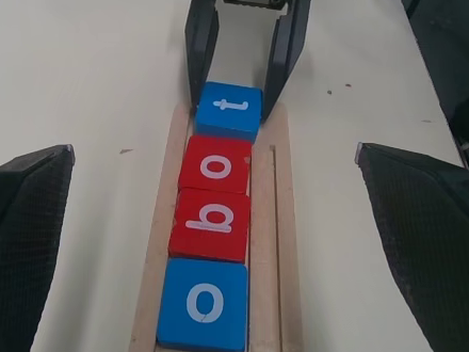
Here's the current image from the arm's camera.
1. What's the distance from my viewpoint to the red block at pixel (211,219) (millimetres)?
174mm
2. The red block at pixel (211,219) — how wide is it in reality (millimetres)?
29mm
